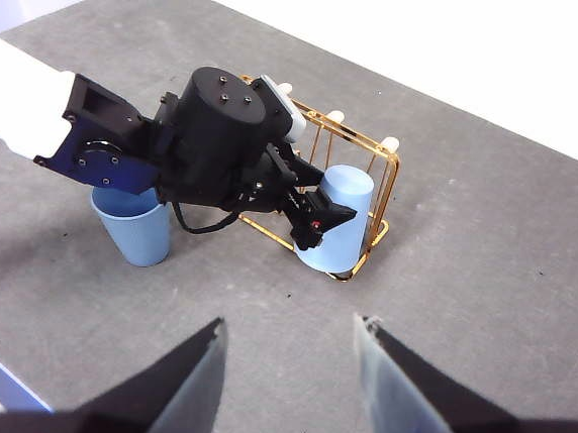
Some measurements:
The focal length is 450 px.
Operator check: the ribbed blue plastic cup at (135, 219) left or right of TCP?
Easy: left.
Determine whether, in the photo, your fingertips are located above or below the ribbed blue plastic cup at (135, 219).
In the photo, the fingertips are below the ribbed blue plastic cup at (135, 219).
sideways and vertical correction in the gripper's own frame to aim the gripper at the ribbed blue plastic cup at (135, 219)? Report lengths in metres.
Move 0.17 metres to the left and 0.08 metres down.
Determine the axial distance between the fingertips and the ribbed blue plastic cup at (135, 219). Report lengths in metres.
It's 0.34 metres.
